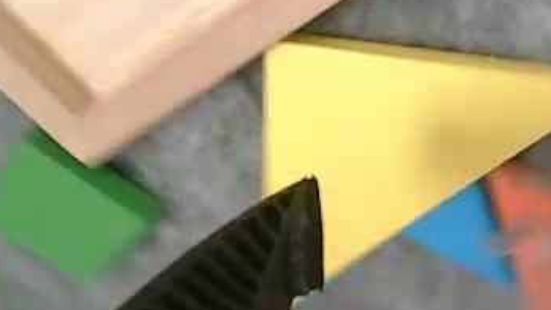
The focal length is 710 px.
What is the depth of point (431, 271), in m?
0.183
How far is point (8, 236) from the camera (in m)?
0.183
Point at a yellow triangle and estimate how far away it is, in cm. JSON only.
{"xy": [393, 124], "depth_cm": 14.9}
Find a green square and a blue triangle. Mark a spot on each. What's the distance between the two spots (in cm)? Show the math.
Green square: pixel (75, 215), depth ≈ 17.7 cm
Blue triangle: pixel (456, 231), depth ≈ 16.5 cm
Gap in the image plane ≈ 9.2 cm
Depth gap = 17.7 - 16.5 = 1.2 cm
Distance = √(gap in the image plane² + depth gap²) = √(9.2² + 1.2²) = 9.3 cm
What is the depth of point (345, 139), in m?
0.153
